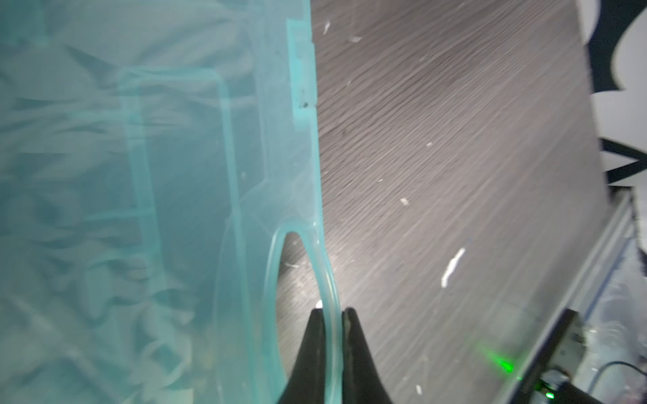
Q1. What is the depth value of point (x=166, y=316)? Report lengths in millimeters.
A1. 101

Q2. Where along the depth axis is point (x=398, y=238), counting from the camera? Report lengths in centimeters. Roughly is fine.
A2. 15

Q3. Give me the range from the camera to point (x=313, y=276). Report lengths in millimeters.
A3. 126

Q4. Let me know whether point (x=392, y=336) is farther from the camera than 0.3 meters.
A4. no

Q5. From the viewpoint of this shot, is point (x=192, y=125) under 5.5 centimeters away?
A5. no

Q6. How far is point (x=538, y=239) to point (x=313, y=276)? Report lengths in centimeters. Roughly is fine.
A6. 25

